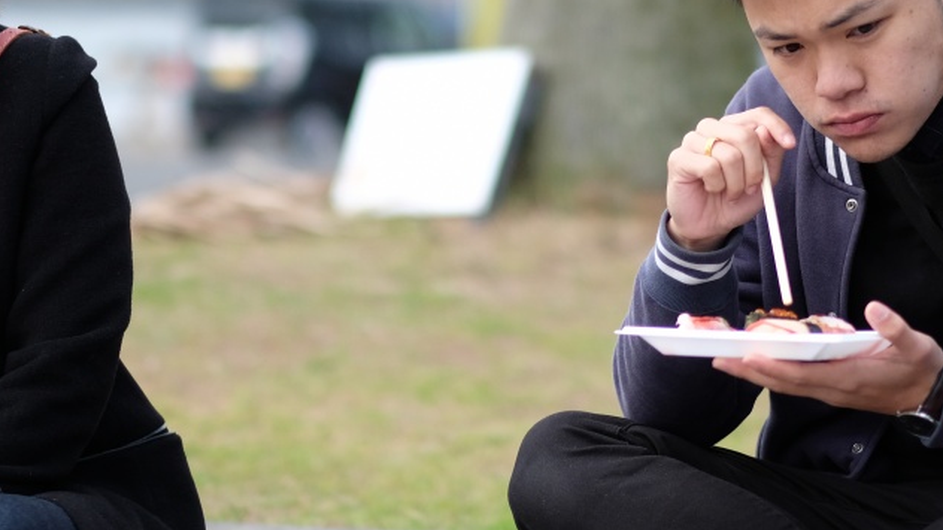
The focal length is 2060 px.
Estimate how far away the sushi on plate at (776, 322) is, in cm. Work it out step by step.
Opposite edges: (677, 320), (855, 328)
Physical size ~ 22.3 cm
Size in the image = sqrt((855 - 677)**2 + (328 - 320)**2) = 178 px
Depth = focal length * physical size / size in the image = 2060 * 22.3 / 178 = 258.1 cm
